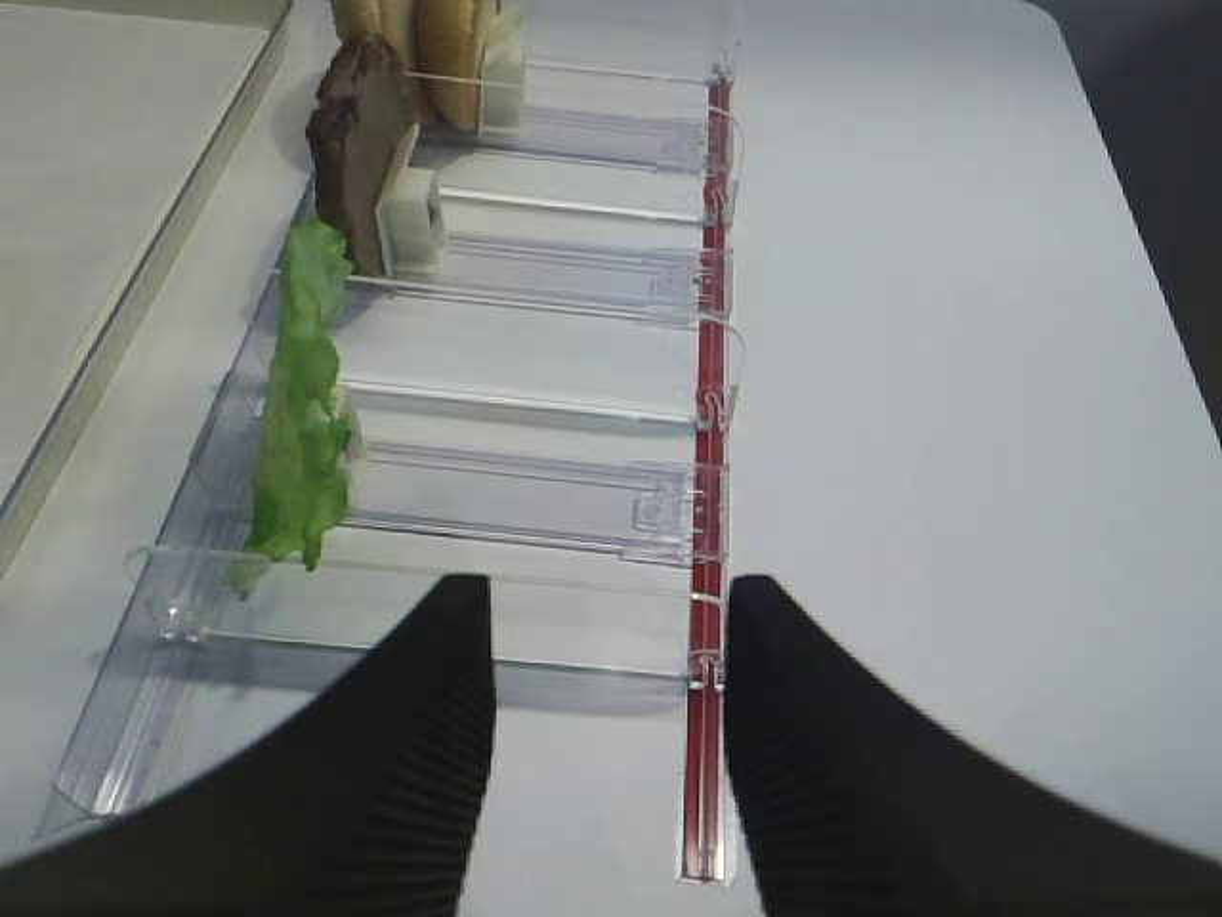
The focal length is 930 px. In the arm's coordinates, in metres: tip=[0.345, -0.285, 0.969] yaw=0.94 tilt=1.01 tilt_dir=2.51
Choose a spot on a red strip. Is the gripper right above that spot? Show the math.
Red strip: pixel (711, 497)
Where the gripper would land: (603, 883)
Error right in the picture ~ 0.038 m
Error up in the picture ~ 0.129 m
Picture right, in the arm's axes = (cos(yaw), sin(yaw)) = (cos(0.94), sin(0.94)) = (0.590, 0.808)
Picture up, in the arm's axes = (-sin(yaw), cos(yaw)) = (-0.808, 0.590)
Move = error right * picture right + error up * picture up = 0.038 * (0.590, 0.808) + 0.129 * (-0.808, 0.590) = (-0.082, 0.107) m
Target = tip + move = (0.345, -0.285) + (-0.082, 0.107) = (0.263, -0.178) m
Length of the move = sqrt((-0.082)**2 + 0.107**2) = 0.135 m
Lined up (within 0.02 m)? 0.135 >= 0.02, so no
